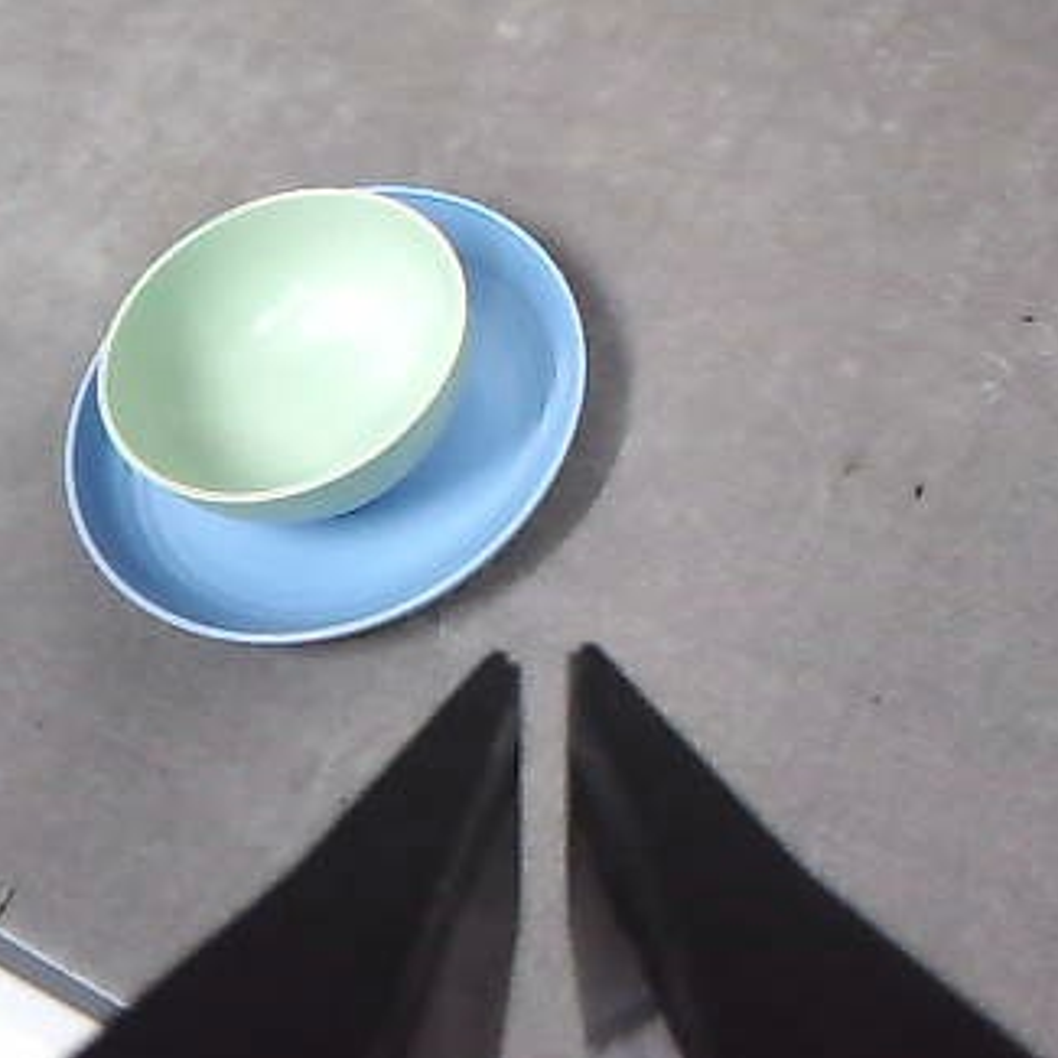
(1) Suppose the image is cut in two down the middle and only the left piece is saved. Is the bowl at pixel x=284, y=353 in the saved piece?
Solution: yes
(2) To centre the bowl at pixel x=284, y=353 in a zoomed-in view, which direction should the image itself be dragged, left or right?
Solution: right
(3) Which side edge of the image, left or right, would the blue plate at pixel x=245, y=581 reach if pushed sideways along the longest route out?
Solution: right
